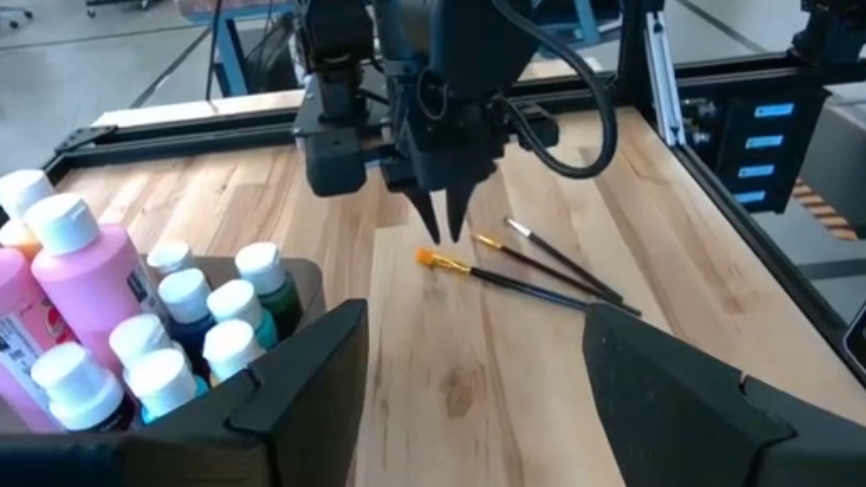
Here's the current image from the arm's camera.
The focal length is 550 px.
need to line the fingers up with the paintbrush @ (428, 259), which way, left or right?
The answer is left.
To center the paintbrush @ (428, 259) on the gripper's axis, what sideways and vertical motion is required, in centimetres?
The gripper should go 1.2 cm to the left and 12.1 cm down.
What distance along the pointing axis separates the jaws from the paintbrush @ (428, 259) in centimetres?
That'd be 34.4 cm.
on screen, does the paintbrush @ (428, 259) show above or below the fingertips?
The paintbrush @ (428, 259) appears above the fingertips in the camera image.
